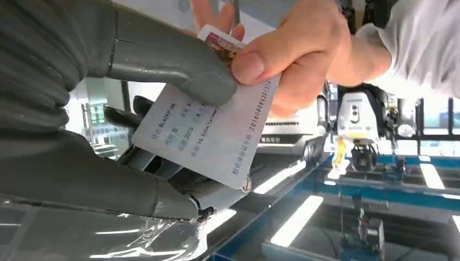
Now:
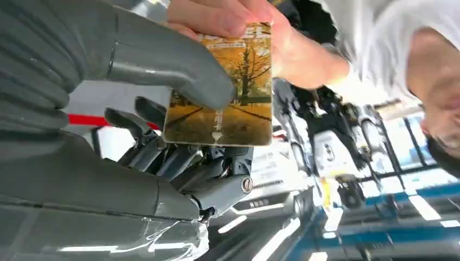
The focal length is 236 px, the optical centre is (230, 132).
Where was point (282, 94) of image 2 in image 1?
hidden
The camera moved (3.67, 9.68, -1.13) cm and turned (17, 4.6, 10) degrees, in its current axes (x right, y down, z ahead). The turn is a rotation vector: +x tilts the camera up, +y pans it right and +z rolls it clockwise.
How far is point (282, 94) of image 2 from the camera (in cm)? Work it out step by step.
In image 1: hidden, so can't triangulate
Depth by eye: about 238.9 cm
